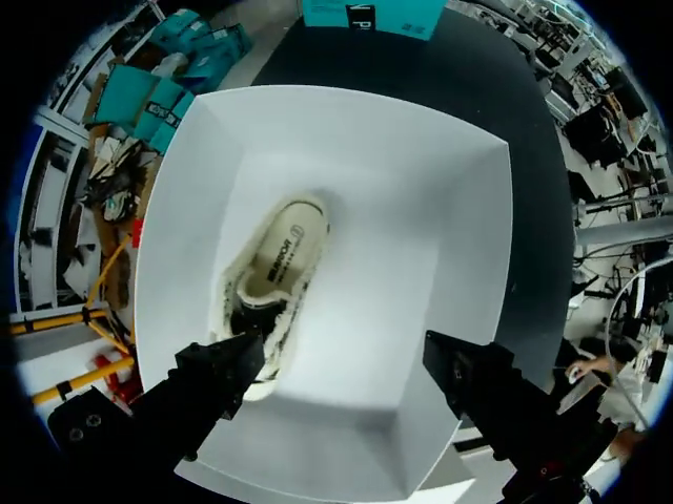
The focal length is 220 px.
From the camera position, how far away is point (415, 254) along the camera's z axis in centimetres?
27.3

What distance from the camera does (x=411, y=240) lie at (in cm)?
27.3

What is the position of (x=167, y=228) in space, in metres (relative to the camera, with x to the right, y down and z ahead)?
(-0.168, -0.029, 0.161)

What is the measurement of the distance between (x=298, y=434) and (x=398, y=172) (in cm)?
37.1

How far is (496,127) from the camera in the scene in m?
0.29

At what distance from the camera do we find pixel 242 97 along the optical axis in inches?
5.89

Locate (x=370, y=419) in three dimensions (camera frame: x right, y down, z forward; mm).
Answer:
(39, 234, 261)

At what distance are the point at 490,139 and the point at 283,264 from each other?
9.62 inches

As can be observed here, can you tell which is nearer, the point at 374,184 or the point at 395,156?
the point at 395,156

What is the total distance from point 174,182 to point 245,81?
0.33 metres

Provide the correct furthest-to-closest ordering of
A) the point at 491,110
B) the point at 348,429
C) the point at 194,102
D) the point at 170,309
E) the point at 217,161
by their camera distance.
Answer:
the point at 491,110, the point at 348,429, the point at 217,161, the point at 170,309, the point at 194,102

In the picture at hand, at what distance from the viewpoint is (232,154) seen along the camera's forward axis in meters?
0.24

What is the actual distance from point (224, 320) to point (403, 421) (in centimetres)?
25.1

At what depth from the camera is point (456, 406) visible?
0.216 feet

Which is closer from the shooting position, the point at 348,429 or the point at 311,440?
the point at 311,440

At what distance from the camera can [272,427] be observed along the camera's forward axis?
0.22m

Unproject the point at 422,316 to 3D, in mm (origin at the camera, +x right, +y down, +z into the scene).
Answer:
(101, 75, 270)

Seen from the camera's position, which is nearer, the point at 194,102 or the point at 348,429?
the point at 194,102

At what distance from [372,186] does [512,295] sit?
279 millimetres

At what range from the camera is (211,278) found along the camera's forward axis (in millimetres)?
264

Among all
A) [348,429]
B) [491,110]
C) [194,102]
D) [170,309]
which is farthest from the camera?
[491,110]

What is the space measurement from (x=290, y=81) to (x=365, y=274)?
0.34 m

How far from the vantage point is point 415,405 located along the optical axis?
8.43 inches
